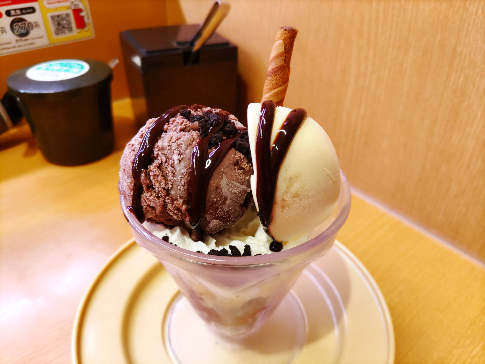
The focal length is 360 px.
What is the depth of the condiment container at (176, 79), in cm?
35.0
